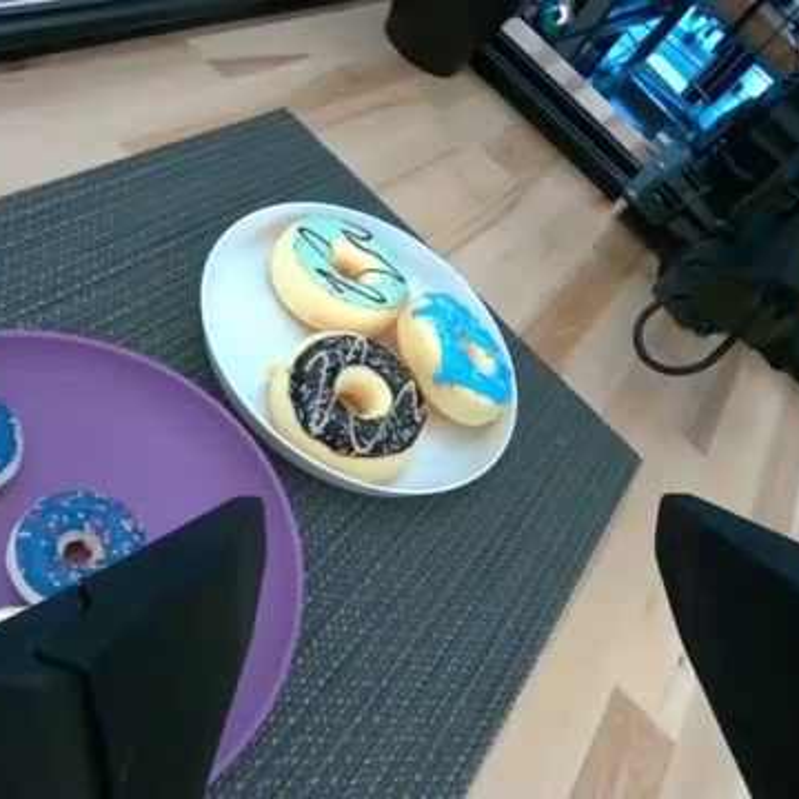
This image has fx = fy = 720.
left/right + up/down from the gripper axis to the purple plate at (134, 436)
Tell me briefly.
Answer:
You'd move 12.7 cm left and 6.3 cm down.
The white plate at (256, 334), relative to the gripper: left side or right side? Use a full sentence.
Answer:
In this image, the white plate at (256, 334) sits on the gripper's left.
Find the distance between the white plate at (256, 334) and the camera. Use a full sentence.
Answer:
Measured from the camera, the white plate at (256, 334) is 37.8 cm away.
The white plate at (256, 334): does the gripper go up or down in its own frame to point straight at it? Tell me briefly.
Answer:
Move the gripper down.
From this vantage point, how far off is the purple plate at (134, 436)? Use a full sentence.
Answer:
The purple plate at (134, 436) appears at a camera distance of 31.3 cm.
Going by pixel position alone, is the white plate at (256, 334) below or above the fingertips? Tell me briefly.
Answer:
In the image, the white plate at (256, 334) is above the fingertips.
